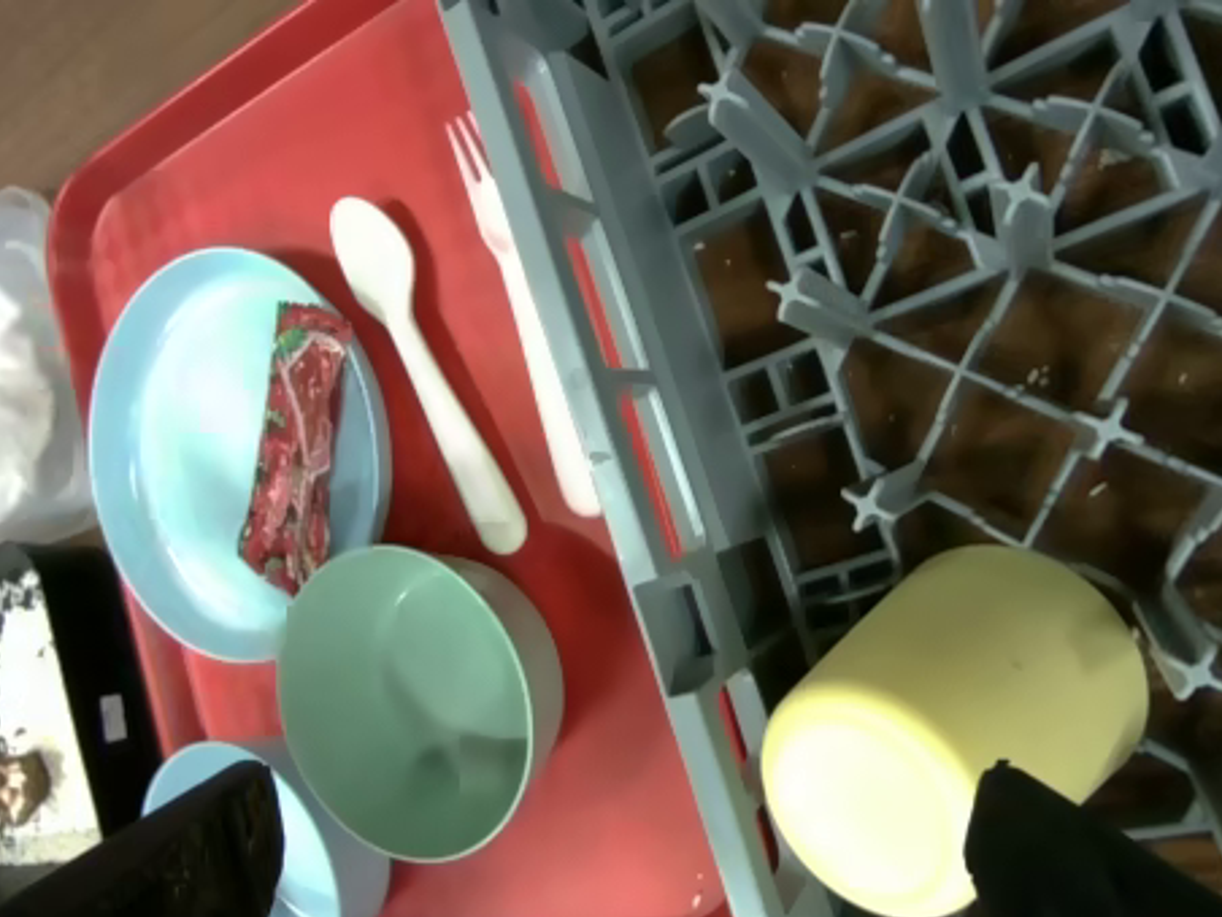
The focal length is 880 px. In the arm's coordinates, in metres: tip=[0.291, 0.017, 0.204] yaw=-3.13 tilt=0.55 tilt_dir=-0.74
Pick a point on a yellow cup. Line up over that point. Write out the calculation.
Yellow cup: at (955, 731)
Going straight down, the gripper lands at: (885, 560)
Offset right in the picture: about 0.028 m
Offset up in the picture: about -0.022 m
Picture right, in the arm's axes = (cos(yaw), sin(yaw)) = (cos(-3.13), sin(-3.13)) = (-1.000, -0.012)
Picture up, in the arm's axes = (-sin(yaw), cos(yaw)) = (0.012, -1.000)
Move = offset right * picture right + offset up * picture up = 0.028 * (-1.000, -0.012) + (-0.022) * (0.012, -1.000) = (-0.028, 0.022) m
Target = tip + move = (0.291, 0.017) + (-0.028, 0.022) = (0.263, 0.039) m
Length of the move = sqrt((-0.028)^2 + 0.022^2) = 0.036 m
Lined up before the move (within 0.02 m)? 0.036 >= 0.02, so no
